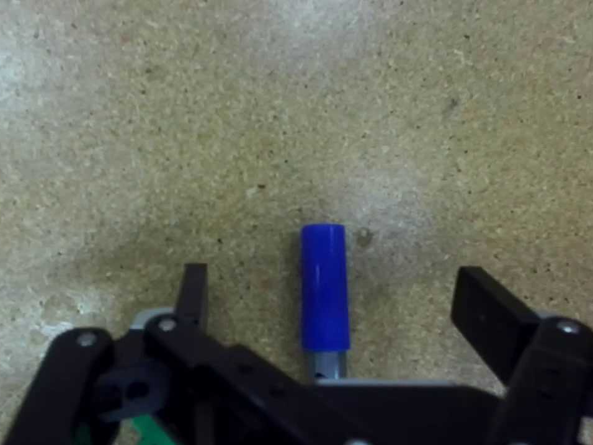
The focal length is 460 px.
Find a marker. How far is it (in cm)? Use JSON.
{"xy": [324, 288], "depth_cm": 16.9}
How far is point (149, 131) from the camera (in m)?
0.175
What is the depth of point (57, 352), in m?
0.102
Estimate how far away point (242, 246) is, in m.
0.175
